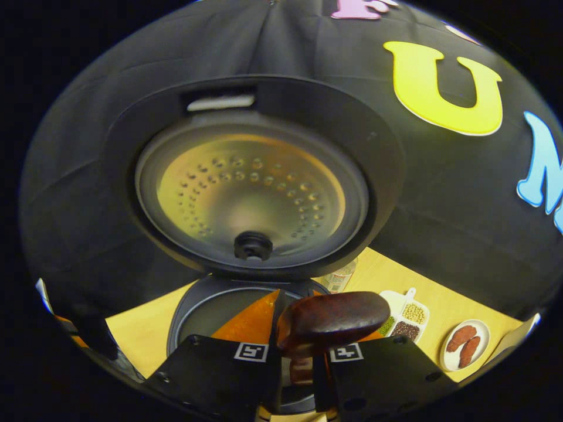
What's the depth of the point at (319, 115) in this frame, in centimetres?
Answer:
9.3 centimetres.
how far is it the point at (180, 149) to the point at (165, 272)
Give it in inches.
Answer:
Around 35.6 inches.
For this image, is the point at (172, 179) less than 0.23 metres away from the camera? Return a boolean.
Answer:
true
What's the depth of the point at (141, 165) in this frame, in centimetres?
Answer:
It's about 12.1 centimetres away.
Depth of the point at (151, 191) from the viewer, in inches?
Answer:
About 5.8 inches from the camera.
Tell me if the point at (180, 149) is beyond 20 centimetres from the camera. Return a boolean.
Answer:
false
